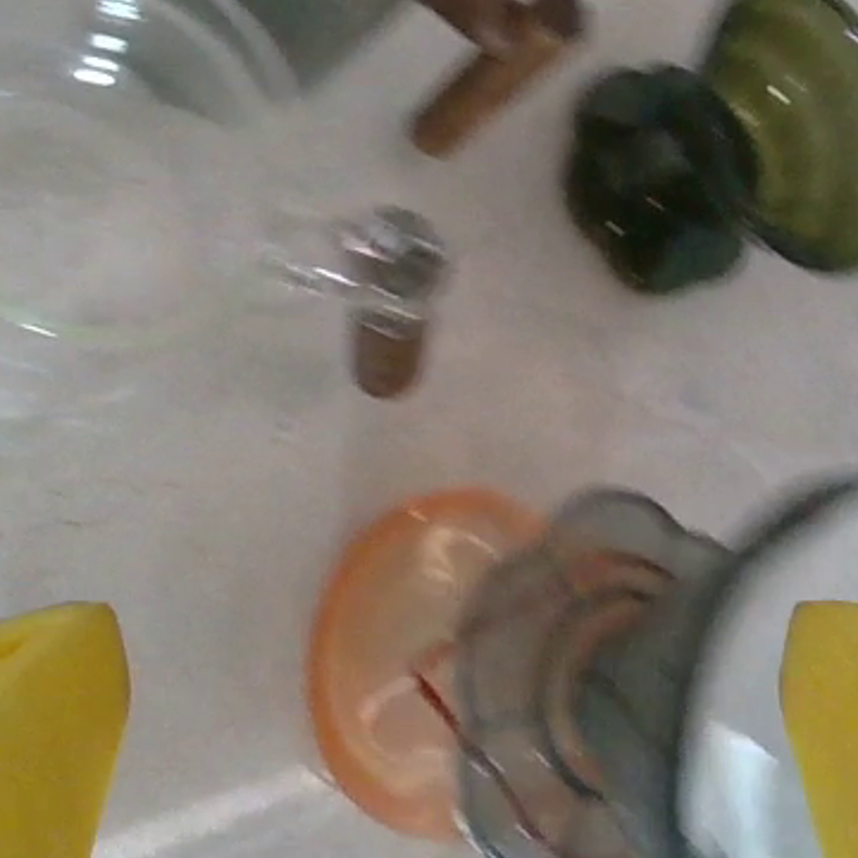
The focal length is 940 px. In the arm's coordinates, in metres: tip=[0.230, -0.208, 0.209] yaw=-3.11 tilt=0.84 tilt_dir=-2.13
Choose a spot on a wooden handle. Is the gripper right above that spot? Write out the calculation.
Wooden handle: pixel (551, 20)
Where the gripper would land: (75, 559)
Gap right in the image ≈ 0.091 m
Gap up in the image ≈ 0.138 m
Image right, in the arm's axes = (cos(yaw), sin(yaw)) = (cos(-3.11), sin(-3.11)) = (-1.000, -0.032)
Image up, in the arm's axes = (-sin(yaw), cos(yaw)) = (0.032, -1.000)
Move = gap right × image right + gap up × image up = 0.091 × (-1.000, -0.032) + 0.138 × (0.032, -1.000) = (-0.087, -0.141) m
New position = tip + move = (0.230, -0.208) + (-0.087, -0.141) = (0.143, -0.349) m
Length of the move = √((-0.087)² + (-0.141)²) = 0.166 m
Lined up (within 0.02 m)? 0.166 ≥ 0.02, so no
